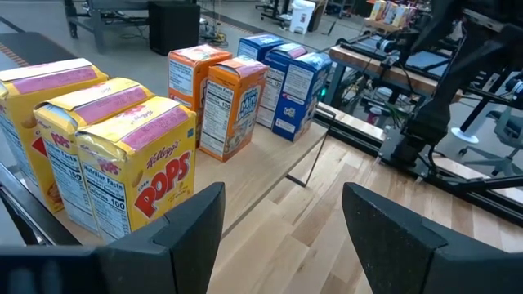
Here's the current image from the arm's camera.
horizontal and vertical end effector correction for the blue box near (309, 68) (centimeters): right by 5 and up by 4
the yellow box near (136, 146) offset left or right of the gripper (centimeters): left by 9
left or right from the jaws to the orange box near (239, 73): left
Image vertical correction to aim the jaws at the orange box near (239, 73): up
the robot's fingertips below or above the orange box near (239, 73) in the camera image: below
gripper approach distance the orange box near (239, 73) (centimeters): 20
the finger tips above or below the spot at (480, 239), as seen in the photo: above
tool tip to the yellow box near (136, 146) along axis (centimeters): 6
